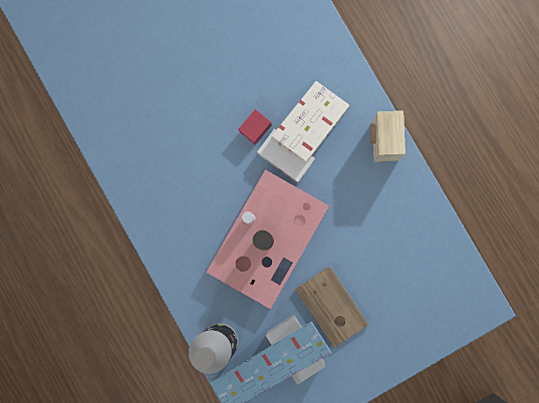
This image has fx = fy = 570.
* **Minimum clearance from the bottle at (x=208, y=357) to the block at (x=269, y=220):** 2.5 inches
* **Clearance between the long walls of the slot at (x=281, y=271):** 0.8 inches
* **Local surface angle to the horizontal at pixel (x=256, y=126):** 0 deg
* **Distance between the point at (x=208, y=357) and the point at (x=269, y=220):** 10.4 inches
